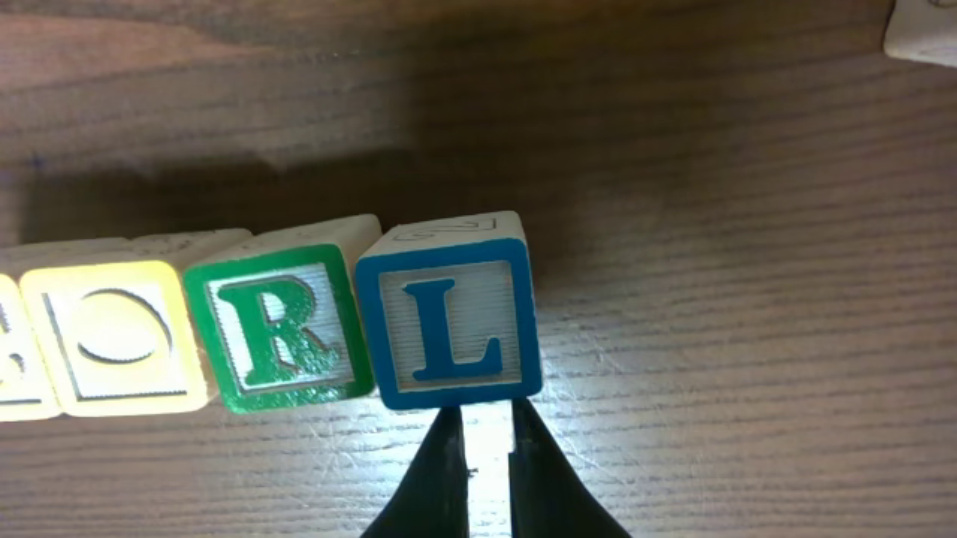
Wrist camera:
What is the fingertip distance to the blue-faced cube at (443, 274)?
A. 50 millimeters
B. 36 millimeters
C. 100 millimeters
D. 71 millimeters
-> B
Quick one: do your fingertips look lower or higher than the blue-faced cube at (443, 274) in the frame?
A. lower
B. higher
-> A
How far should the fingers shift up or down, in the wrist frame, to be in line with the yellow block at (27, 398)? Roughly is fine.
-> 10 millimeters up
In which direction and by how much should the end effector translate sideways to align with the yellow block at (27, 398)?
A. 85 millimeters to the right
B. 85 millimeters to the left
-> B
